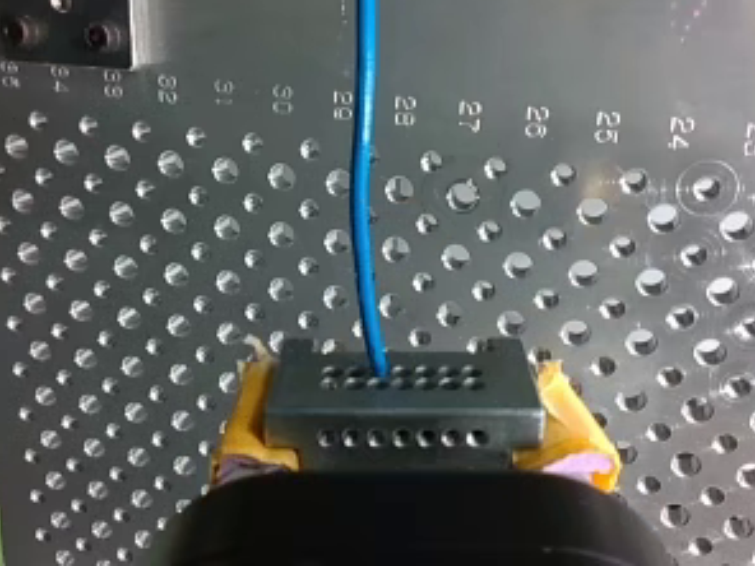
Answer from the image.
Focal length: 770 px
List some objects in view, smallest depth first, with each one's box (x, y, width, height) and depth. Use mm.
- black bolt: [84, 20, 41, 34]; 245 mm
- black bolt: [0, 15, 46, 33]; 249 mm

